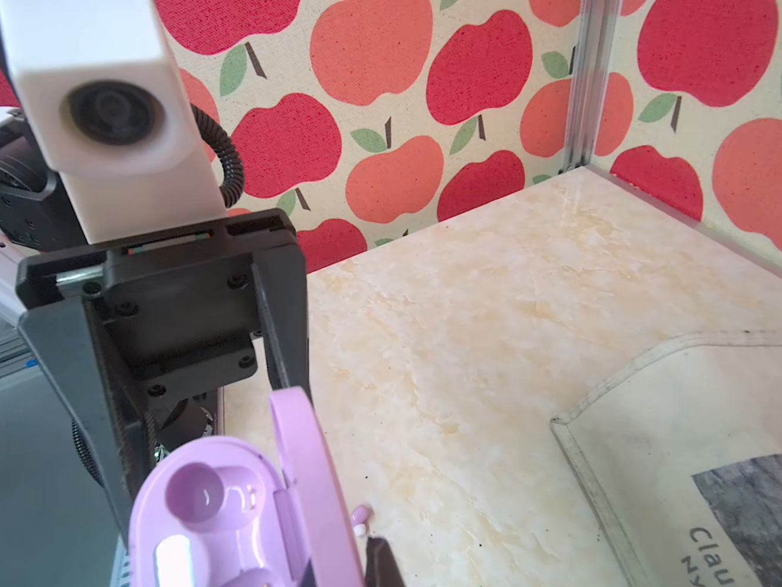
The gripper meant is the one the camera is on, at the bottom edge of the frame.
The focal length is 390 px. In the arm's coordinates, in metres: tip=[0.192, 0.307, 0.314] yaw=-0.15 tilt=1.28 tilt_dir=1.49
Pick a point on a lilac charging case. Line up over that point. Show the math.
Lilac charging case: pixel (231, 524)
Going straight down, the gripper lands at: (348, 564)
Offset right in the picture ≈ -0.028 m
Offset up in the picture ≈ 0.008 m
Picture right, in the arm's axes = (cos(yaw), sin(yaw)) = (cos(-0.15), sin(-0.15)) = (0.989, -0.149)
Picture up, in the arm's axes = (-sin(yaw), cos(yaw)) = (0.149, 0.989)
Move = offset right * picture right + offset up * picture up = -0.028 * (0.989, -0.149) + 0.008 * (0.149, 0.989) = (-0.027, 0.012) m
Target = tip + move = (0.192, 0.307) + (-0.027, 0.012) = (0.165, 0.319) m
Length of the move = sqrt((-0.027)^2 + 0.012^2) = 0.030 m
Lined up before moving (within 0.02 m)? 0.030 >= 0.02, so no
